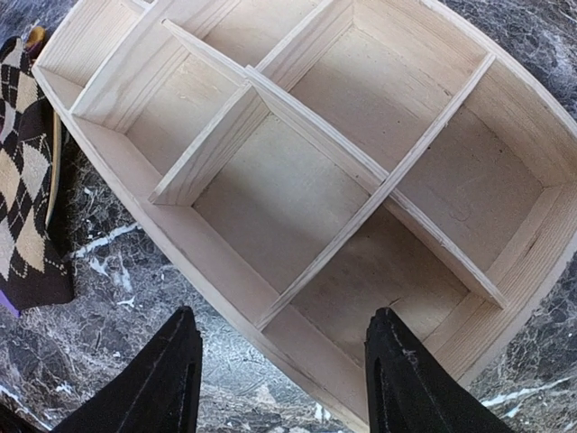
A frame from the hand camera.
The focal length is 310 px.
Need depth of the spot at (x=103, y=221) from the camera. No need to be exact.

19 centimetres.

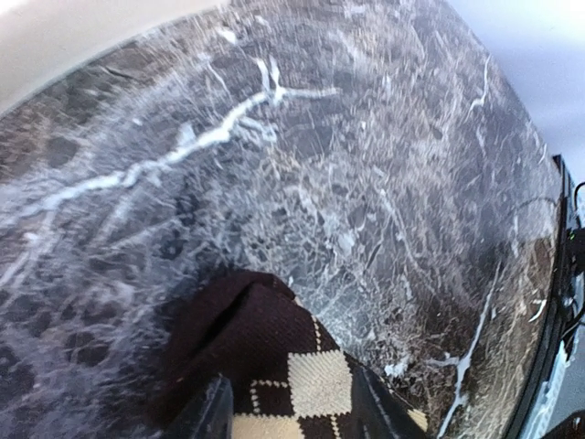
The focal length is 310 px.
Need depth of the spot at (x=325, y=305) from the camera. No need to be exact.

15 centimetres.

